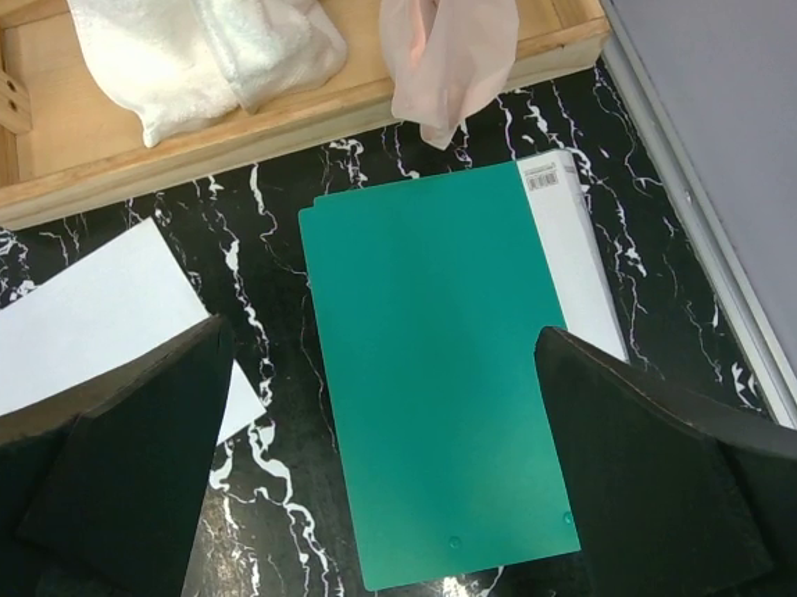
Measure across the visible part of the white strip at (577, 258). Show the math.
Real size ~ 4.4 cm
Endpoints: (549, 267), (598, 252)
Size in the image = sqrt((598 - 549)**2 + (267 - 252)**2) = 51 px
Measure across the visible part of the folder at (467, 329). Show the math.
Real size ~ 32.1 cm
Endpoints: (438, 175), (513, 562)
Size in the image = sqrt((513 - 438)**2 + (562 - 175)**2) = 394 px
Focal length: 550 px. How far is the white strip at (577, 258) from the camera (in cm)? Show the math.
Depth = focal length * real size / size in the image = 550 * 4.4 / 51 = 47.5 cm
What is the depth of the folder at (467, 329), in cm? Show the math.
Depth = focal length * real size / size in the image = 550 * 32.1 / 394 = 44.8 cm
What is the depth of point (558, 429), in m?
0.127
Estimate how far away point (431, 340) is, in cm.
45.4
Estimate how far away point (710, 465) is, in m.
0.068
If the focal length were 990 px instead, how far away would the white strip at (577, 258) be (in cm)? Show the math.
Depth = focal length * real size / size in the image = 990 * 4.4 / 51 = 85.4 cm
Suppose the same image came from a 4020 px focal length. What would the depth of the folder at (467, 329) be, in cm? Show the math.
Depth = focal length * real size / size in the image = 4020 * 32.1 / 394 = 327.5 cm
